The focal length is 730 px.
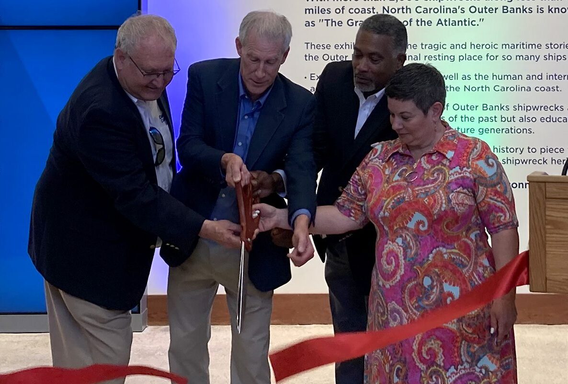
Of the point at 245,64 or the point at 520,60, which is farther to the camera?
the point at 520,60

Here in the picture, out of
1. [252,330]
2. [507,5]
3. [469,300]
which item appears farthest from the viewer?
[507,5]

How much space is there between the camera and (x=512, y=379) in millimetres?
2246

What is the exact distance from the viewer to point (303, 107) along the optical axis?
2.55m

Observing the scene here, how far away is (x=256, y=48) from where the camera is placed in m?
2.35

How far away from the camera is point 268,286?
102 inches

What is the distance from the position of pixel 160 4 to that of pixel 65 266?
2428 millimetres

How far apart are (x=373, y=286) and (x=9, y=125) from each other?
296cm

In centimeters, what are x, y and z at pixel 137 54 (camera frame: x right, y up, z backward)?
(-46, 43, -225)

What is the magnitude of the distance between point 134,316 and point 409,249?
2757mm

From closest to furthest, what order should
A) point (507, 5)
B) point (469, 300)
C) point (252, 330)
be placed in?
point (469, 300) → point (252, 330) → point (507, 5)

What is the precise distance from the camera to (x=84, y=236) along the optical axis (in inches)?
96.0

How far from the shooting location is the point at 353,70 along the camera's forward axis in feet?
9.11

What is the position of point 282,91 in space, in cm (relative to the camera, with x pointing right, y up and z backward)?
(-1, 35, -253)

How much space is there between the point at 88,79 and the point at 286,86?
676mm

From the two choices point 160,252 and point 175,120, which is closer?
point 160,252

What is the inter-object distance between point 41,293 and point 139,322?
67 centimetres

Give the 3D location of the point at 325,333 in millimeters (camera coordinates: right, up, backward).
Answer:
(261, -889, -4570)

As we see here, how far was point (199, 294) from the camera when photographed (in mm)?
2695

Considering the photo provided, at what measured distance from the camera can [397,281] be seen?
7.48ft

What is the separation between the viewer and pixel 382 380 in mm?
2316

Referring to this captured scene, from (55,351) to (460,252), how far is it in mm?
1452

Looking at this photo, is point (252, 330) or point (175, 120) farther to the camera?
point (175, 120)
